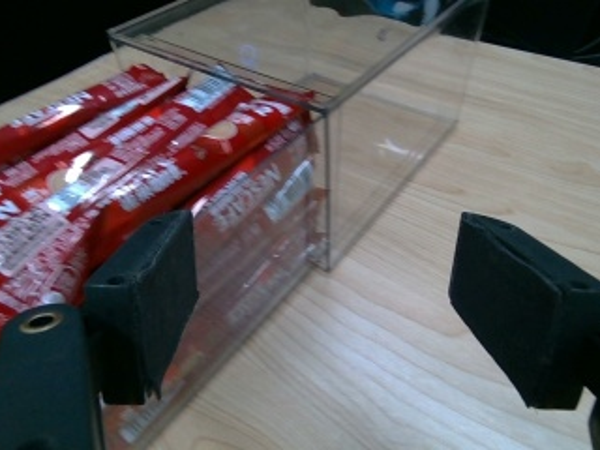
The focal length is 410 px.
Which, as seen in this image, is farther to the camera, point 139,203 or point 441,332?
point 441,332

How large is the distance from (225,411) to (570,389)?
0.155 m

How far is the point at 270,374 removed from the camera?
202 millimetres

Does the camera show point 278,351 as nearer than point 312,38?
Yes

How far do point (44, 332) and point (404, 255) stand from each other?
8.41 inches

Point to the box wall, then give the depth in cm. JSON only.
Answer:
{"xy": [381, 141], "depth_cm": 22.2}

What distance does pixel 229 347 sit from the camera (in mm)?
202

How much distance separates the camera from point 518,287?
78 millimetres

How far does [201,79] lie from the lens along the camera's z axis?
0.201m

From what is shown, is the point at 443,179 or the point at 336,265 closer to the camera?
the point at 336,265

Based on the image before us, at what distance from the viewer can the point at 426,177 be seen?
0.297 metres

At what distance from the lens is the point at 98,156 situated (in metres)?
0.159

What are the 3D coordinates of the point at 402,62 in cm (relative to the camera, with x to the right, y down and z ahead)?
(5.0, -8.0, 20.2)

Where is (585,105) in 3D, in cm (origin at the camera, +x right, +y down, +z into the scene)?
(24.2, -10.1, 34.8)

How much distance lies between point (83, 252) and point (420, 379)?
0.522ft

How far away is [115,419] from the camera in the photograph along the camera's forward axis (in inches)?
5.94

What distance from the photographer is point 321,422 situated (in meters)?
0.186

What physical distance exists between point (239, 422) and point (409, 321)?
100mm

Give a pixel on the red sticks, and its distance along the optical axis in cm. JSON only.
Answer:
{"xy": [81, 197], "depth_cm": 14.2}
